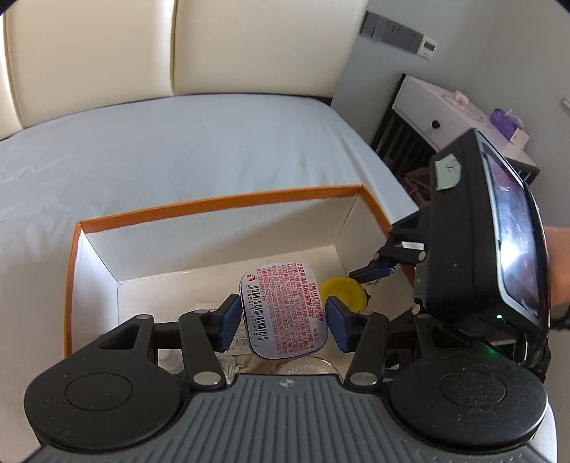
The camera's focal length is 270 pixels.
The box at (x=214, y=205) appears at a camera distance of 9.6 in.
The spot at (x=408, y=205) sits 18.4 in from the camera.
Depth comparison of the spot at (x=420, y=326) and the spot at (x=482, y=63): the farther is the spot at (x=482, y=63).
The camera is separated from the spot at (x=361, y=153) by 21.4 in.
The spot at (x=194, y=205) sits 9.2 in from the camera.
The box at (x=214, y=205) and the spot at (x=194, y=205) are 0.7 in apart.
